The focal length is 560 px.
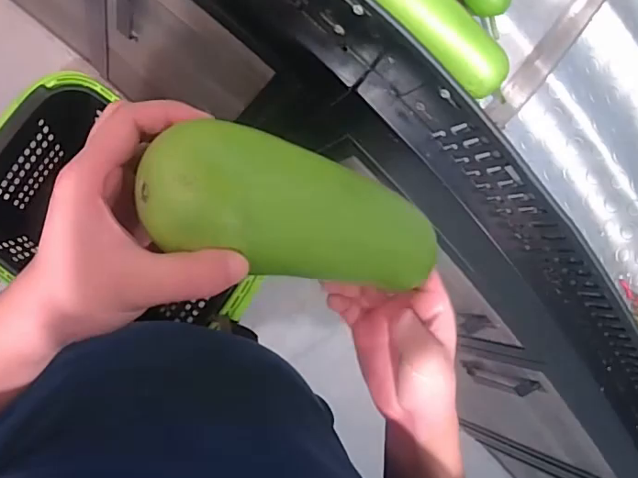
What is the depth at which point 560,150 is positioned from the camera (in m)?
0.608

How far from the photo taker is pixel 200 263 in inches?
9.48

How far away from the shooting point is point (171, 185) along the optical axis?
23.5 centimetres

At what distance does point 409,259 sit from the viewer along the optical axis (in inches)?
13.60

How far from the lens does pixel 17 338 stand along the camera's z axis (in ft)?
0.813

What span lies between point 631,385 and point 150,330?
2.227ft

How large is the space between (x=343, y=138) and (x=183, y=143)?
0.470m

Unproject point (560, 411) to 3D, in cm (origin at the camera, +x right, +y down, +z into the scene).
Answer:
(46.3, 30.7, 93.7)

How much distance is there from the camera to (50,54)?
1353 mm

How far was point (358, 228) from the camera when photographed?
301 mm

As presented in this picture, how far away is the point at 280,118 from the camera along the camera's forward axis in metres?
0.835

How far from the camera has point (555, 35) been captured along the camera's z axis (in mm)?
549

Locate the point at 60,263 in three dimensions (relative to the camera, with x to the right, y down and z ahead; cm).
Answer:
(-11.9, 1.2, 24.1)

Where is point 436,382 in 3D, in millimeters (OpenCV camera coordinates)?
(85, 98, 378)
